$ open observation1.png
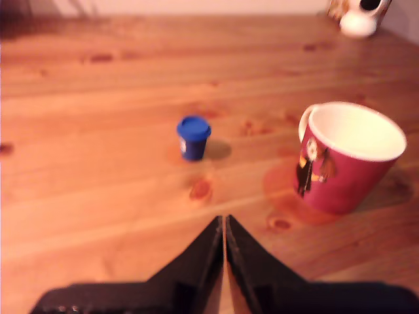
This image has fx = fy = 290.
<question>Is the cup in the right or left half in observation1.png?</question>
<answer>right</answer>
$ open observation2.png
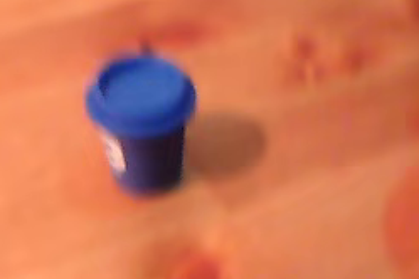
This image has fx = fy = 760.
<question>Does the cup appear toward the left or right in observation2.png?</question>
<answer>left</answer>
